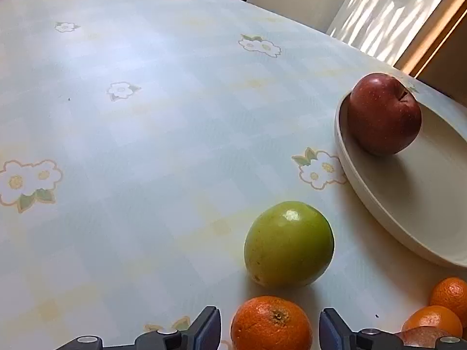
Determine the physical width of the green fruit seen at (290, 244). ~46 millimetres
Give the depth of the plate relative to the camera. ~303 millimetres
